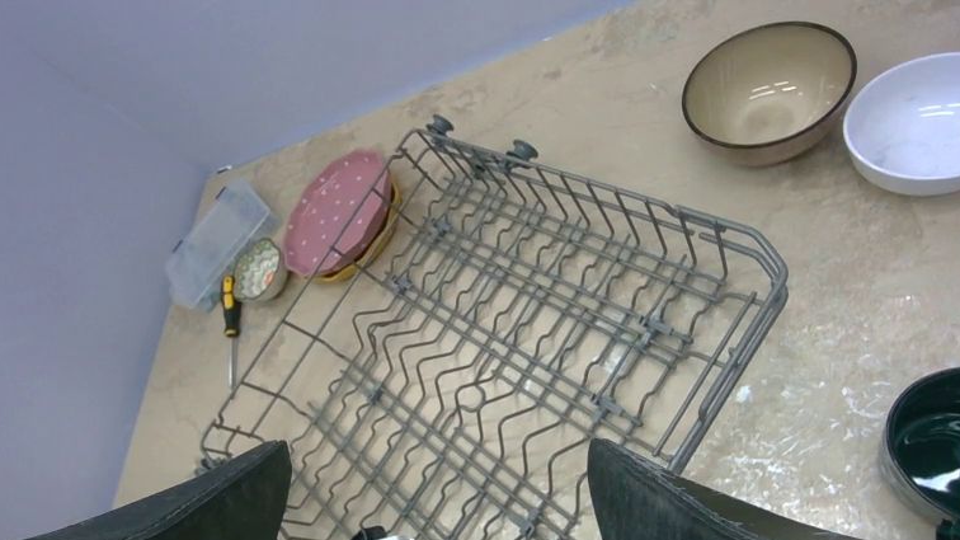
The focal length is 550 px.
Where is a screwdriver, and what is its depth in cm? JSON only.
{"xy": [233, 305], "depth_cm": 82.3}
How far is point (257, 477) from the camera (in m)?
0.117
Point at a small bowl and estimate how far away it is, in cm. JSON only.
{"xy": [767, 88], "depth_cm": 50.2}
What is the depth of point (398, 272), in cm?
69.3
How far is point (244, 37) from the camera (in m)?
0.784
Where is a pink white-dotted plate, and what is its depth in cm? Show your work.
Location: (337, 216)
Edge pixels: (306, 276), (372, 152)
Size in pixels = √((372 − 306)² + (276 − 152)²) = 140 px
Physical size ≈ 19.4 cm
Distance = focal length × physical size / size in pixels = 550 × 19.4 / 140 = 76.2 cm
